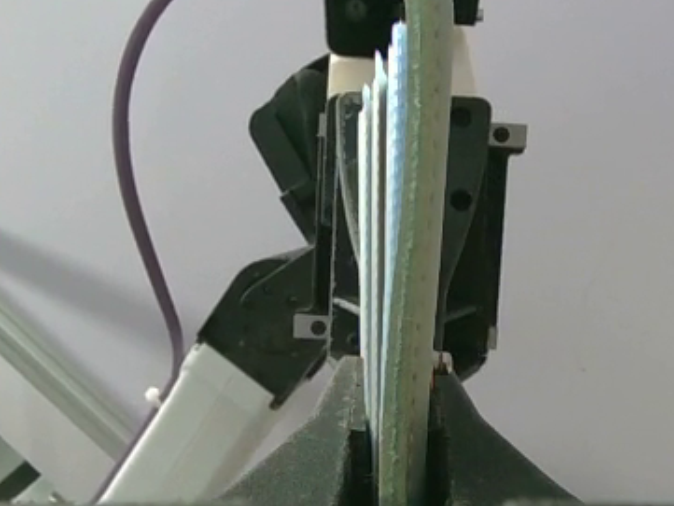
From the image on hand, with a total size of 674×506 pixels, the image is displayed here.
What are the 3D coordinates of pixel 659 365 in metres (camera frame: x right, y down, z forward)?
(0.281, 0.097, 0.610)

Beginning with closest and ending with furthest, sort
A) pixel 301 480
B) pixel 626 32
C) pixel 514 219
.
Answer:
1. pixel 301 480
2. pixel 626 32
3. pixel 514 219

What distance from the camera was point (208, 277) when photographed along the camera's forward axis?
2.390 ft

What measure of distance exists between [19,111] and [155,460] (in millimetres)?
498

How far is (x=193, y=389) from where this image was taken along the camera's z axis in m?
0.387

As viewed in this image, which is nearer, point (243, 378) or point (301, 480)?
point (301, 480)

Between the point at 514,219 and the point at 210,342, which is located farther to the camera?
the point at 514,219

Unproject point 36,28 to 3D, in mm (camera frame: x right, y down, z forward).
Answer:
(-289, -215, 744)

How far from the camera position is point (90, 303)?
0.787 m

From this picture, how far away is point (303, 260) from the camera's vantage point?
35.5 centimetres

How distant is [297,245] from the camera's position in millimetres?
690

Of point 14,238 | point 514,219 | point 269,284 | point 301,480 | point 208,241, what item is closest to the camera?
point 301,480

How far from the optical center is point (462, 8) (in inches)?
11.38

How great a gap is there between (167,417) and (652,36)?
1.522 feet

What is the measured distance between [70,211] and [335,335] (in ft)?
1.861

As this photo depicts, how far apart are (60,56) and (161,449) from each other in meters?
0.483

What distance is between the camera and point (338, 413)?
0.110 meters

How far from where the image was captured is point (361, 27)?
0.949 ft

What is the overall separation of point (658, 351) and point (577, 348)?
0.068 metres

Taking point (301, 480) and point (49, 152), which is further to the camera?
point (49, 152)

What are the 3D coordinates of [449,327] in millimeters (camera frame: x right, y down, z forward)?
(42, 28, 271)

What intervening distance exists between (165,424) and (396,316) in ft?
1.052

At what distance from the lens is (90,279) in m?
0.782
